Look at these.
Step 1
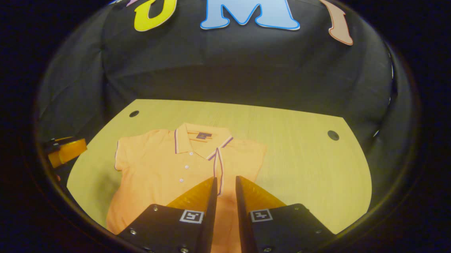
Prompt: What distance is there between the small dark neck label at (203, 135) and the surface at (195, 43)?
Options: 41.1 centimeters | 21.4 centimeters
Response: 41.1 centimeters

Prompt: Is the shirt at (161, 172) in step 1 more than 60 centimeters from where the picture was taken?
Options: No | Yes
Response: No

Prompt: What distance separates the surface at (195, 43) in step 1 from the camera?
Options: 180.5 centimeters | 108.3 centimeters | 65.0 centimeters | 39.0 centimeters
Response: 39.0 centimeters

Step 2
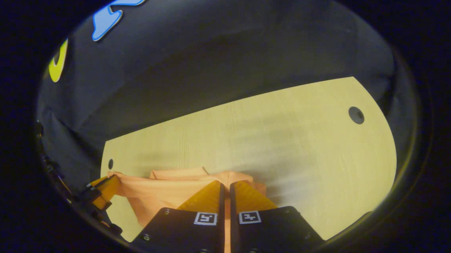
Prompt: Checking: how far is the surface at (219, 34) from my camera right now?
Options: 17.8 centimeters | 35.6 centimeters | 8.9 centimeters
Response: 17.8 centimeters

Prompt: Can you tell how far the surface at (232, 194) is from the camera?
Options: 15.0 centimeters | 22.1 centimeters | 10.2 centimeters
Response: 10.2 centimeters

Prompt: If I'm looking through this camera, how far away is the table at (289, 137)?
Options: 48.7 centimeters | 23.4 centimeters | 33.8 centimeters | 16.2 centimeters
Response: 23.4 centimeters

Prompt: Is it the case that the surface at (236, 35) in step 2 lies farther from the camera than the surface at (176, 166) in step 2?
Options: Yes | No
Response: No

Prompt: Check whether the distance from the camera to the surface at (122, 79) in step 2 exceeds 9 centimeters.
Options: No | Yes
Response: Yes

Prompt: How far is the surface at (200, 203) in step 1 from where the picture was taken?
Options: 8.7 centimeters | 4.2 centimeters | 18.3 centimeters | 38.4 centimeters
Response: 8.7 centimeters

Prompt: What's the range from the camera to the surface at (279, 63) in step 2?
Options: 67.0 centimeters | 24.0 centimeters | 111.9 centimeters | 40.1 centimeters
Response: 24.0 centimeters

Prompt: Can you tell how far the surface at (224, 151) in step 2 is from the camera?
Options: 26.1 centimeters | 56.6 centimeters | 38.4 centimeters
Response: 26.1 centimeters

